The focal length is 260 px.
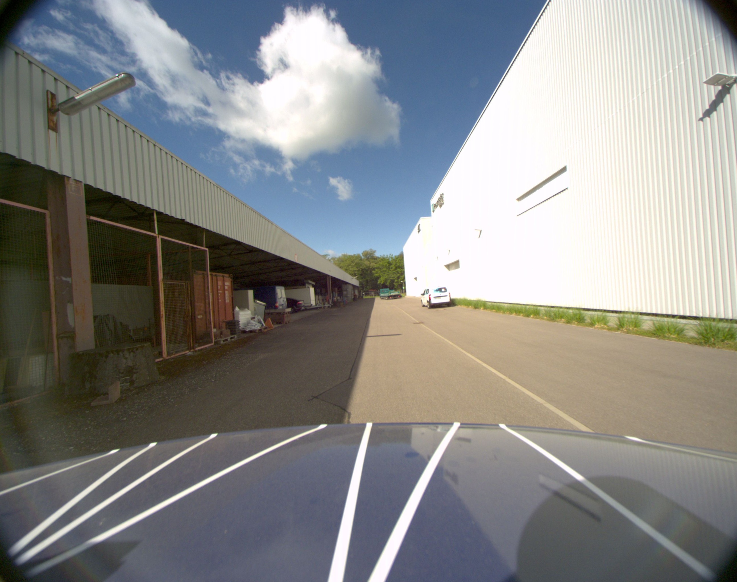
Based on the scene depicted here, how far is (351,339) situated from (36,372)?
7239 mm

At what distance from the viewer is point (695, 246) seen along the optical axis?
7142 millimetres

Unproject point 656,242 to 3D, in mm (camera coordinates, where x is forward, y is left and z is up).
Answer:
(8113, -8967, 1616)

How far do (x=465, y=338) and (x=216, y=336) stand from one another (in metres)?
8.77

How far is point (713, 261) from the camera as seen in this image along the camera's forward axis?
676cm

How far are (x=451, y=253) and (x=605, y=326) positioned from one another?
23164 millimetres

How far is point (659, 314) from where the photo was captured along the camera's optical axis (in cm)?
818

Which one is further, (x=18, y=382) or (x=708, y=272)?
(x=708, y=272)

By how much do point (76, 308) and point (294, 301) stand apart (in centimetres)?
1866

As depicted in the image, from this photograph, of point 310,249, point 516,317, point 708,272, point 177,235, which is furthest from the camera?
point 310,249

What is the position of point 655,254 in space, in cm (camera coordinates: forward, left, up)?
(819, -903, 125)

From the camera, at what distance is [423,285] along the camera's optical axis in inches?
1953

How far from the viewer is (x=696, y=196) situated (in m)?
7.03

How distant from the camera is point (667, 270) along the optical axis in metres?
7.89

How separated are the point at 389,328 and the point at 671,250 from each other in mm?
9825

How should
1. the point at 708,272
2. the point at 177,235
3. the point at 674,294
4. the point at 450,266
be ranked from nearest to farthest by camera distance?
1. the point at 708,272
2. the point at 674,294
3. the point at 177,235
4. the point at 450,266

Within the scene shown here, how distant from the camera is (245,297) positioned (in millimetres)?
13437

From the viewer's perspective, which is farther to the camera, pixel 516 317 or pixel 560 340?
pixel 516 317

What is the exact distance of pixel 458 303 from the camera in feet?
67.3

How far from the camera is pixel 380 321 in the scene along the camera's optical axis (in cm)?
1495

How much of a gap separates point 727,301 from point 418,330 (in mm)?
8667

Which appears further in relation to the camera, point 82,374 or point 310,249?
point 310,249

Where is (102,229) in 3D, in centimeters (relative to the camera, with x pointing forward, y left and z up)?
(527, 545, 132)
